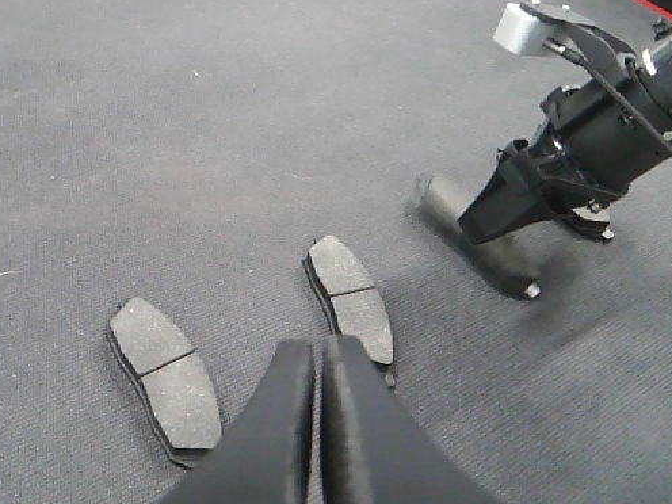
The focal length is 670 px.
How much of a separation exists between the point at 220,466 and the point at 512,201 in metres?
0.362

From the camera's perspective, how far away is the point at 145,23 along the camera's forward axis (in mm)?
604

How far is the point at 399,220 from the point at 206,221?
13.7 centimetres

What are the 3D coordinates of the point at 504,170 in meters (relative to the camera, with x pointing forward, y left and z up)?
(0.408, -0.102, 0.050)

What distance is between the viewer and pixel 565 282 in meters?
0.471

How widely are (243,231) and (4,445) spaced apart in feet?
0.618

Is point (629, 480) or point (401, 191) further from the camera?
point (401, 191)

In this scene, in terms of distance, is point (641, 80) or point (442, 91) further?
point (442, 91)

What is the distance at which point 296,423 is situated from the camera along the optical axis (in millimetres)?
89

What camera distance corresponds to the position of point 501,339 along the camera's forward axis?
0.426 metres

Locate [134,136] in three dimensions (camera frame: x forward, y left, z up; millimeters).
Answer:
(492, 149, 86)

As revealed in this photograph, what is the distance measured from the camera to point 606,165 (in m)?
0.381

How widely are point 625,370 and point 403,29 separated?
41.7cm

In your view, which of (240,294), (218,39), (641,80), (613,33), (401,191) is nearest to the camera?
(641,80)

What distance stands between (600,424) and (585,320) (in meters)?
0.076

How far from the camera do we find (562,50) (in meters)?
0.379

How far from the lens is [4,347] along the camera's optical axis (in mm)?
355

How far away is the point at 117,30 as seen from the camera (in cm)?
58.8

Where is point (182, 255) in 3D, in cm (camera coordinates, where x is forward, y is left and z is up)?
(42.1, 9.7, -0.2)

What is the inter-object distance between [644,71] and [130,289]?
0.310 metres

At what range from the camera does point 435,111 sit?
0.590 metres

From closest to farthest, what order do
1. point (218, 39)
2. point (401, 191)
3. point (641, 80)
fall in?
point (641, 80) < point (401, 191) < point (218, 39)
